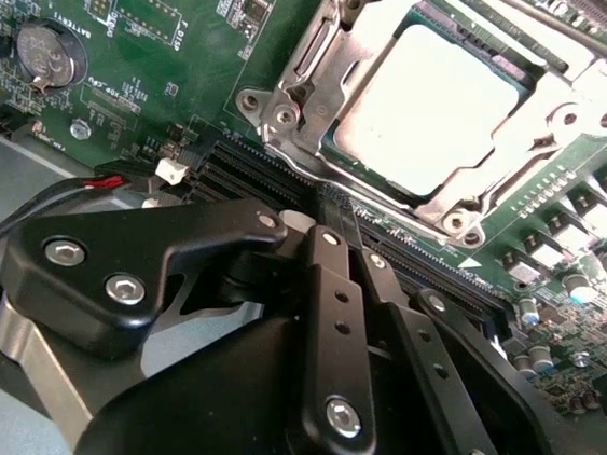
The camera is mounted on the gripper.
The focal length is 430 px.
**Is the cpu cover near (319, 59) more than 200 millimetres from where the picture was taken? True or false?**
false

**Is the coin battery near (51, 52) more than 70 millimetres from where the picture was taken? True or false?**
true

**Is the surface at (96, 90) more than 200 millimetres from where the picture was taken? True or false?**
false

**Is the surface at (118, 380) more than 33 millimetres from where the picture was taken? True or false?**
true

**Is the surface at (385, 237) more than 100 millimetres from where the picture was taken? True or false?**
true

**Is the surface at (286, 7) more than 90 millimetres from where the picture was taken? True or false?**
true

